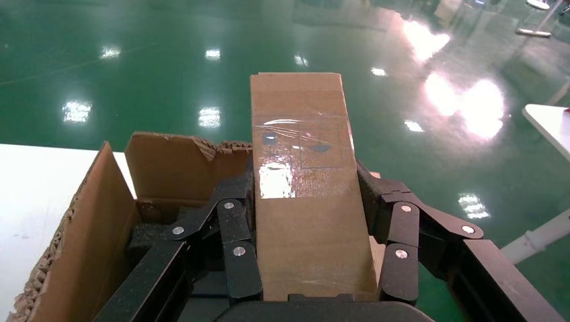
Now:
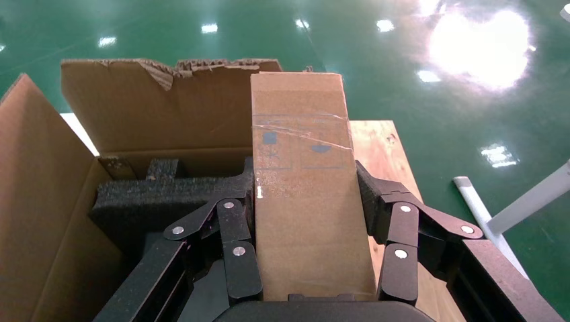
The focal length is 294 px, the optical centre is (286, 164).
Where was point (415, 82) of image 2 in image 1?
[402, 138]
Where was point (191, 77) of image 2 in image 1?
[230, 154]
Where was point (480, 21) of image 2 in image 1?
[464, 88]
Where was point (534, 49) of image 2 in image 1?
[507, 119]
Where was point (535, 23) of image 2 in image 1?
[509, 95]
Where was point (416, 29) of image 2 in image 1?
[407, 88]
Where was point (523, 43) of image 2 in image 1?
[499, 113]
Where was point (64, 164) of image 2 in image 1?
[116, 210]
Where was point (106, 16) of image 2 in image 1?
[124, 40]
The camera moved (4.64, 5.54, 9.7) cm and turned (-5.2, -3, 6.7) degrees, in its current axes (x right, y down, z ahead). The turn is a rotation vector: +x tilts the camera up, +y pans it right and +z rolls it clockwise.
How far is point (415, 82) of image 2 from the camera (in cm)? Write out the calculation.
In image 1: (402, 138)
Lens distortion: small
With the camera's turn undone = (402, 138) rotated by (5.2, 3, -6.7) degrees = (416, 95)
Shift in y = 95 - 82 = 13 px
Pixels from centre = 95 - 164 = -69 px
Depth = (focal length × move down - pixels from centre × move ahead) / shift = (294 × 5.54 - (-69) × 9.7) / 13 = (1628.76 - (-669.3)) / 13 = 2298.06 / 13 = 176.8 cm
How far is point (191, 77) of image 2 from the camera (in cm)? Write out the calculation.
In image 1: (230, 154)
Lens distortion: small
With the camera's turn undone = (230, 154) rotated by (5.2, 3, -6.7) degrees = (243, 133)
Shift in y = 133 - 77 = 56 px
Pixels from centre = 133 - 164 = -31 px
Depth = (focal length × move down - pixels from centre × move ahead) / shift = (294 × 5.54 - (-31) × 9.7) / 56 = (1628.76 - (-300.7)) / 56 = 1929.46 / 56 = 34.5 cm
